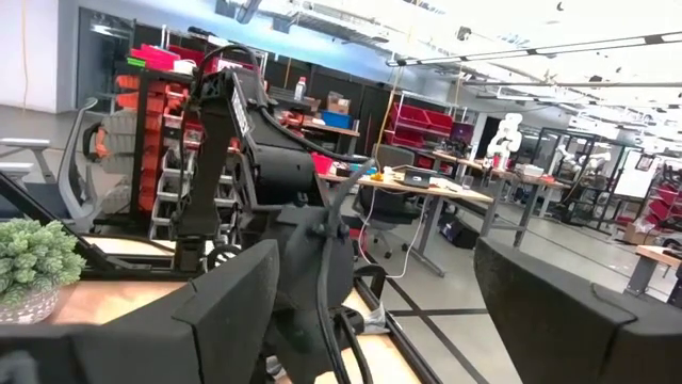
proximity winner the surface at 534,366 vs the surface at 240,163: The surface at 534,366.
the surface at 448,93 distance from lens: 533.1 centimeters.
estimated 3D distance, the surface at 448,93 to the surface at 240,163: 552.3 centimeters.
